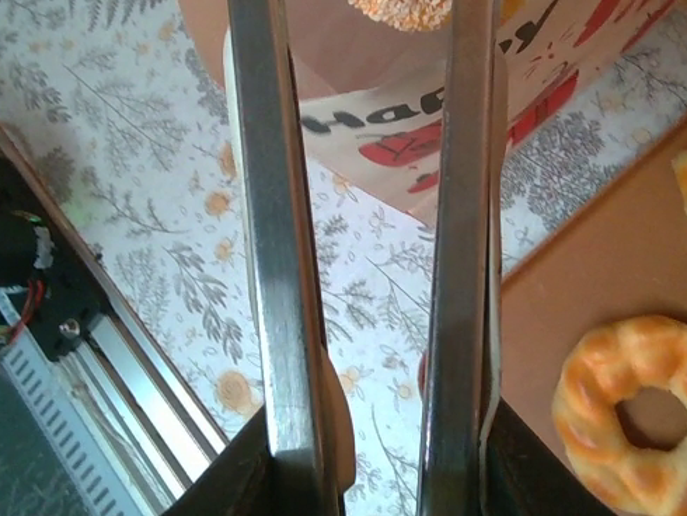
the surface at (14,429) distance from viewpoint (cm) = 47
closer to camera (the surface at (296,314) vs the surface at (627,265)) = surface at (296,314)
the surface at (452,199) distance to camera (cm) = 8
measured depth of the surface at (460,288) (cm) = 8
